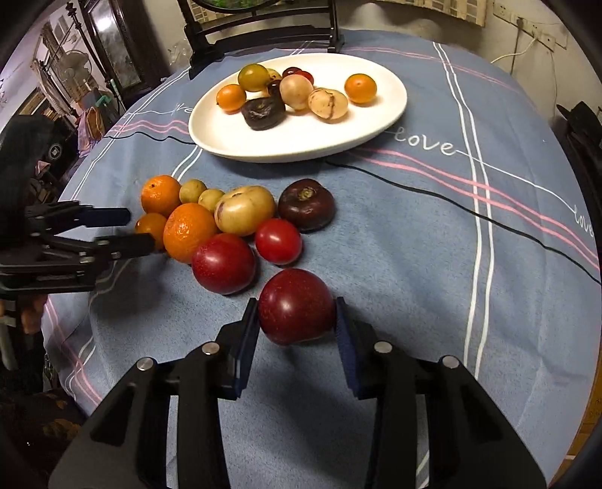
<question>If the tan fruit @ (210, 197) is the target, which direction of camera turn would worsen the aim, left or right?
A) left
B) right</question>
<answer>B</answer>
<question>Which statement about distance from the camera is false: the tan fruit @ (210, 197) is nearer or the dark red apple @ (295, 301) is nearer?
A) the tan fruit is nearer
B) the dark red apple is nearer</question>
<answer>A</answer>
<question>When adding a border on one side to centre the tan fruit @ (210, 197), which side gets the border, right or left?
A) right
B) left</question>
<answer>B</answer>
